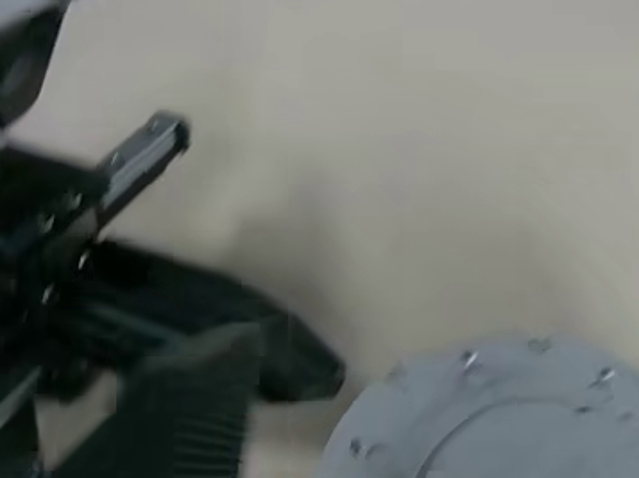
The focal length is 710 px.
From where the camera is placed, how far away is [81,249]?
173 mm

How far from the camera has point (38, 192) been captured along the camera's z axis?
0.542ft

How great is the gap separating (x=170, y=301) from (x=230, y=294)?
15 mm

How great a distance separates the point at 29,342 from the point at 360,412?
3.13 inches

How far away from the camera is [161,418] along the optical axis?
0.073 m

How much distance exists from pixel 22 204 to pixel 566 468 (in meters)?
0.127

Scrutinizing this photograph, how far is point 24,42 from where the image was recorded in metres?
0.156

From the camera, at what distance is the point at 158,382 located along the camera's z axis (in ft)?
0.257

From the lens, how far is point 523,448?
134 millimetres

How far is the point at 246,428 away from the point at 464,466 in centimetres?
5.6

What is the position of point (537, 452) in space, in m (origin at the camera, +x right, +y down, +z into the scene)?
(0.043, 0.042, 0.133)

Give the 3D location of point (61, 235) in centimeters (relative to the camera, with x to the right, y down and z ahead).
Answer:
(-5.7, -0.1, 16.3)

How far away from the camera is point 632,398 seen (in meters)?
0.141

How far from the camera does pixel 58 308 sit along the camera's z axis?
16.8 centimetres

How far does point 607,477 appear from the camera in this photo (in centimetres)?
12.7

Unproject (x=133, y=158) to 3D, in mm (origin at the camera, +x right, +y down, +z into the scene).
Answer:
(-49, -21, 193)
